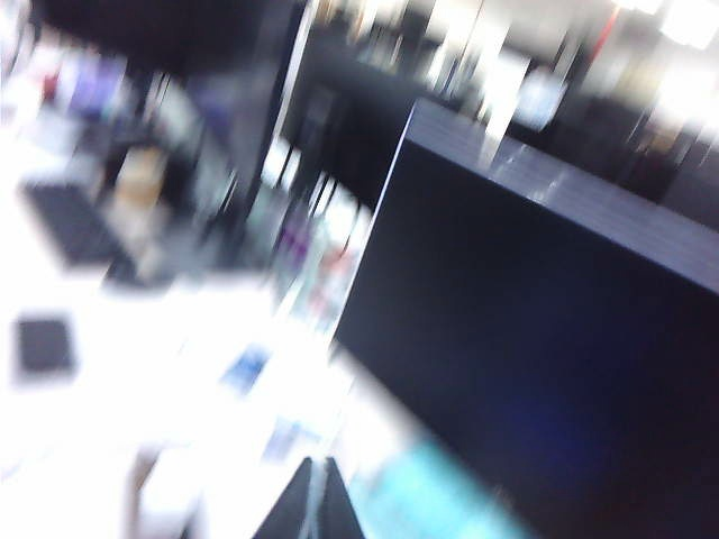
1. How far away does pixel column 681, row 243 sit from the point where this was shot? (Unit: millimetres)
It's 389 mm away.
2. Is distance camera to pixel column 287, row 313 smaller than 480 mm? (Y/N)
N
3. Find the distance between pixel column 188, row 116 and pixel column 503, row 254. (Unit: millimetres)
~1020 mm
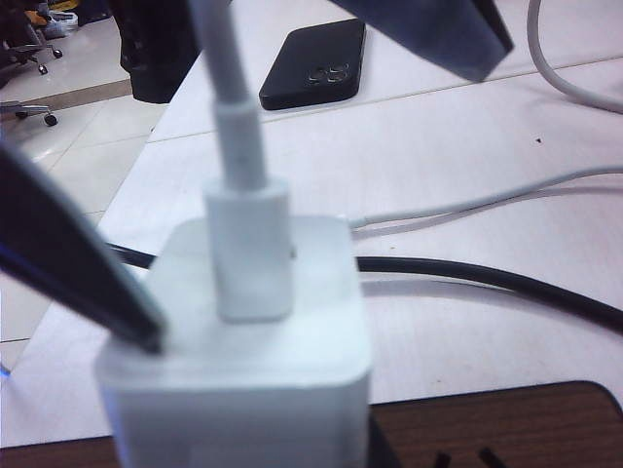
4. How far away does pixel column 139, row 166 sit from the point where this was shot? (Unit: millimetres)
It's 348 mm away.
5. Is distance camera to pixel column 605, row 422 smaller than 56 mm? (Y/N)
N
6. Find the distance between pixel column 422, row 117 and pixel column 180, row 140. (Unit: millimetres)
~195 mm
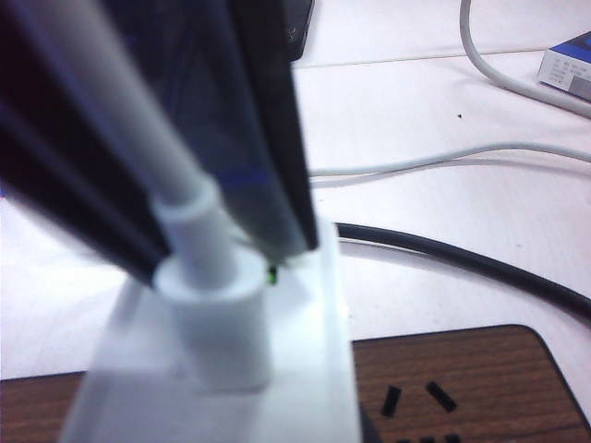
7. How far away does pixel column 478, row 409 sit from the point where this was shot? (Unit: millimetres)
It's 119 mm away.
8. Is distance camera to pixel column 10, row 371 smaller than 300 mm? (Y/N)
Y
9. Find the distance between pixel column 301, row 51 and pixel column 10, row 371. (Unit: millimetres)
~307 mm
